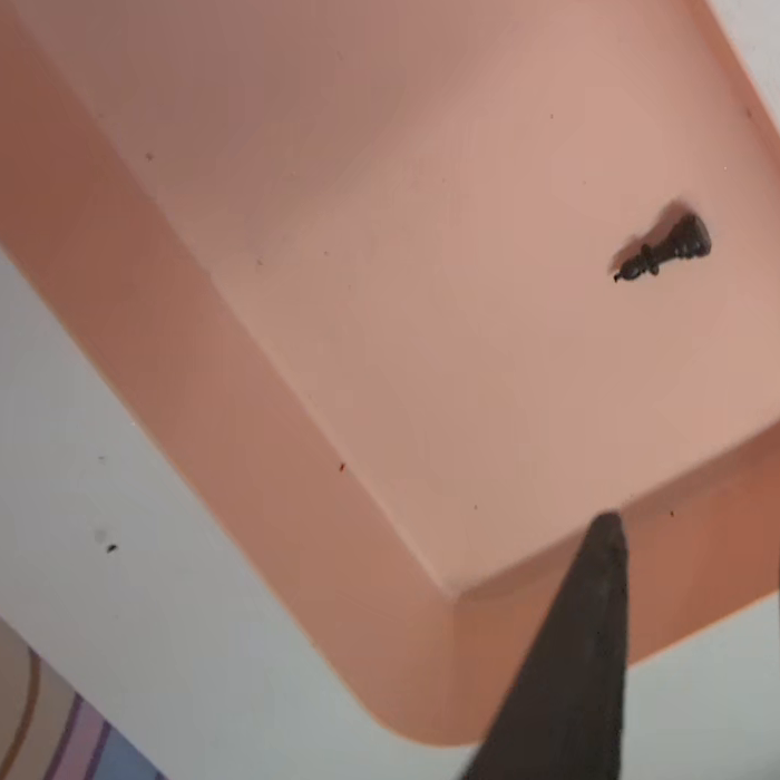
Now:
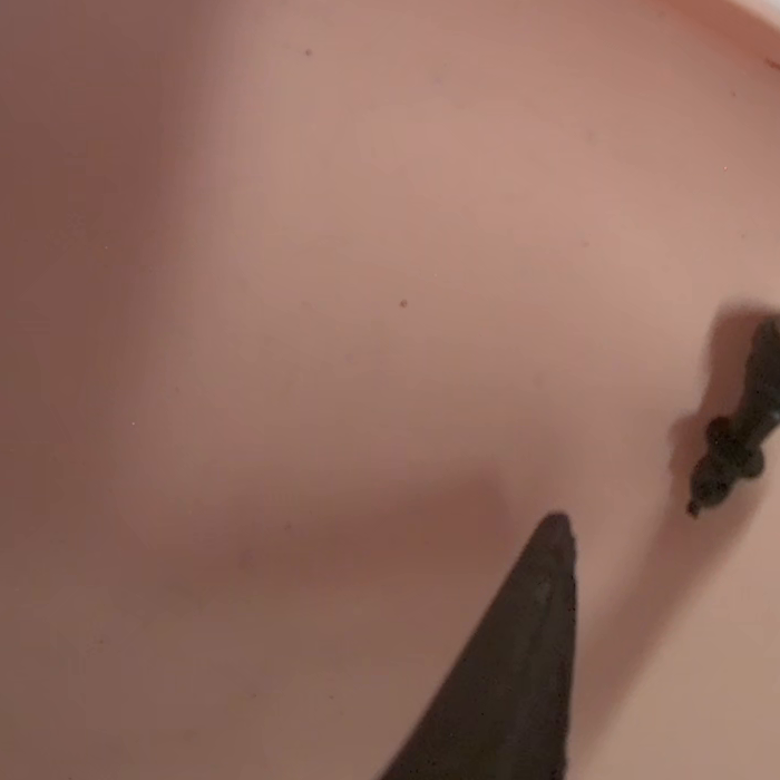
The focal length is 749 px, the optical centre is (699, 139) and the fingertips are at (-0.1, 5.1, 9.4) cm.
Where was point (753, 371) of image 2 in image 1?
[675, 230]
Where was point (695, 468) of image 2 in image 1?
[627, 260]
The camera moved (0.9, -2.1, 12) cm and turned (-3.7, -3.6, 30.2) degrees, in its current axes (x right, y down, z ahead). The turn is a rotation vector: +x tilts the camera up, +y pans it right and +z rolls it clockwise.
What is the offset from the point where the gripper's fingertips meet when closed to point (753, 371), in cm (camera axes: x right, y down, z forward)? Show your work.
Same point in image 1: (675, 230)
Lens distortion: small
Without the rotation = (675, 230) rotated by (3.7, 3.6, -30.2) degrees = (756, 171)
Parallax in y = 171 − 371 = -200 px
Pixels from centre = 171 − 139 = 32 px
Depth = (focal length × move down − pixels from centre × move ahead) / parallax = (749 × (-2.1) − 32 × 12) / (-200) = (-1572.9 − 384) / (-200) = -1956.9 / (-200) = 9.8 cm
Right of the camera ≈ 0.7 cm
Down from the camera ≈ 2.8 cm
From the fingertips = (right, down, depth) − fingertips = (0.7, 2.8, 9.8) − (-0.1, 5.1, 9.4) = (0.8, -2.3, 0.4) cm
If I closed now, would that point be between the fingertips? no
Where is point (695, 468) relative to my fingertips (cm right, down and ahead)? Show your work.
Same point in image 1: (627, 260)
Lens distortion: small
Without the rotation = (627, 260) rotated by (3.7, 3.6, -30.2) degrees = (730, 220)
Parallax in y = 220 − 468 = -248 px
Pixels from centre = 220 − 139 = 81 px
Depth = (focal length × move down − pixels from centre × move ahead) / parallax = (749 × (-2.1) − 81 × 12) / (-248) = (-1572.9 − 972) / (-248) = -2544.9 / (-248) = 10.3 cm
Right of the camera ≈ -0.1 cm
Down from the camera ≈ 4.2 cm
From the fingertips = (right, down, depth) − fingertips = (-0.1, 4.2, 10.3) − (-0.1, 5.1, 9.4) = (0.0, -0.9, 0.9) cm
If I closed now, would that point be between the fingertips? maybe
